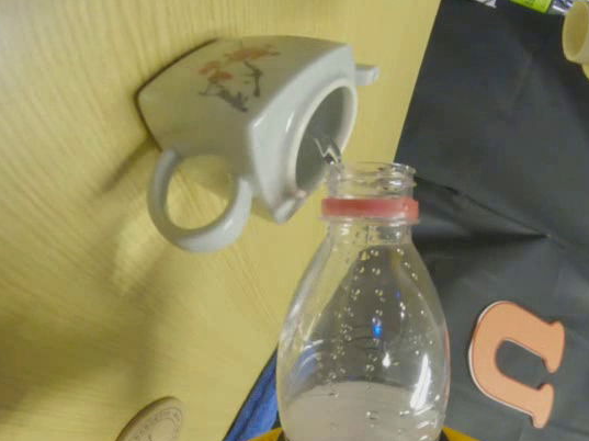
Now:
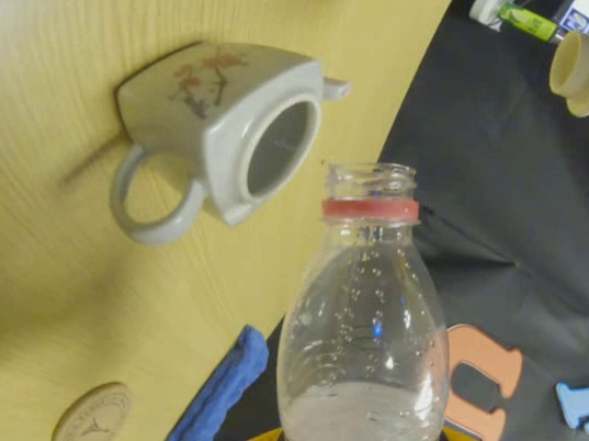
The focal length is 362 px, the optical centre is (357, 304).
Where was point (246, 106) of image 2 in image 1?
[288, 95]
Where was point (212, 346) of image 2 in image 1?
[258, 349]
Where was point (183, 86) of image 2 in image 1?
[213, 81]
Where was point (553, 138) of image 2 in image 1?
[567, 107]
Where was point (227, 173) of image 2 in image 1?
[276, 168]
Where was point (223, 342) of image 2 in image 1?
[268, 345]
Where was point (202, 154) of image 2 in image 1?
[248, 149]
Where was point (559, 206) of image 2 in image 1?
[582, 175]
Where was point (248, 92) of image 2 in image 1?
[288, 80]
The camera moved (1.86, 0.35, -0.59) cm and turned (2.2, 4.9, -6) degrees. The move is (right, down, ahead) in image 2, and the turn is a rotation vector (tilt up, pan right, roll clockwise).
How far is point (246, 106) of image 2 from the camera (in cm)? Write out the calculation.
Same point in image 1: (288, 95)
Lens distortion: too large to triangulate
Depth ≈ 12.5 cm
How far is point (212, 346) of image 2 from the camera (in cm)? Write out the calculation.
Same point in image 1: (258, 349)
Lens distortion: too large to triangulate
Depth ≈ 42.2 cm
